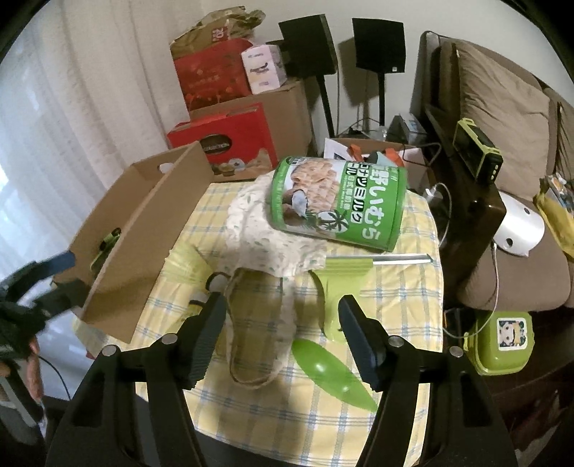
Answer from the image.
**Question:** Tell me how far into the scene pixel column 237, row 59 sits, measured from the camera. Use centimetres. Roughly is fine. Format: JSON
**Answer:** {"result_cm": 50}

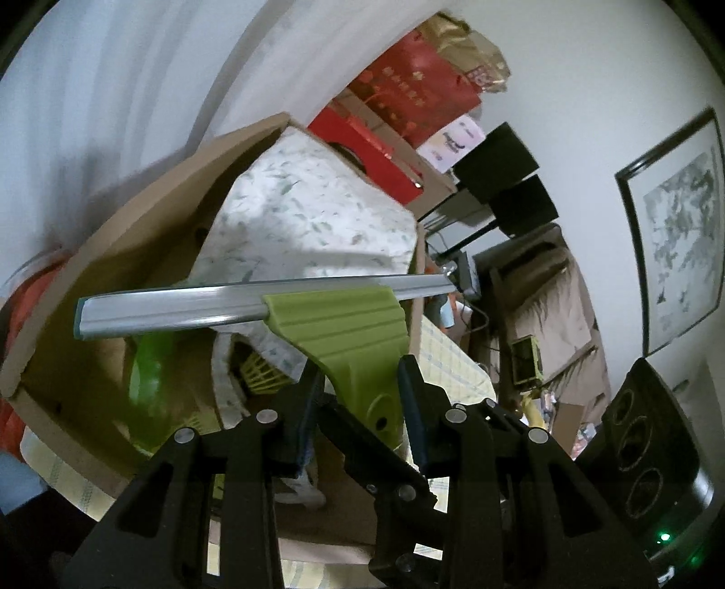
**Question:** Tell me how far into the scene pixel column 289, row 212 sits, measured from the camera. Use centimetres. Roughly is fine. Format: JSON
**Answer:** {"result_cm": 21}

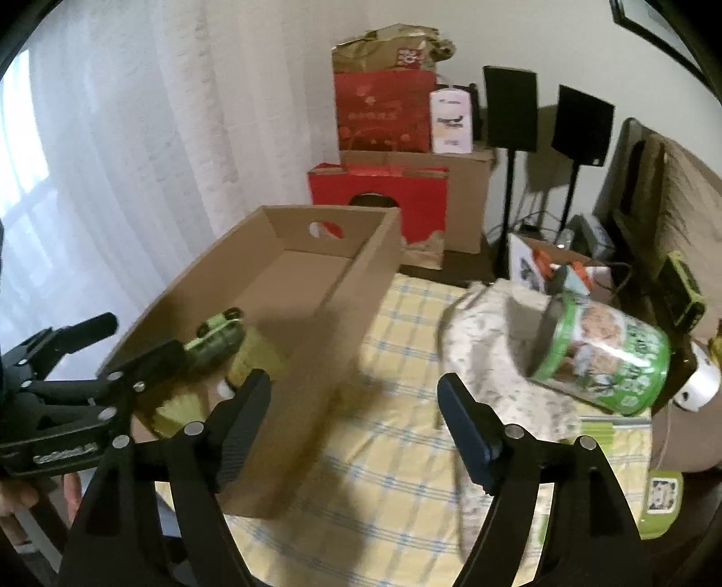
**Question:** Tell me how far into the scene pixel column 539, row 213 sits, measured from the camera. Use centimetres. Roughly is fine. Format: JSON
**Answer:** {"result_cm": 86}

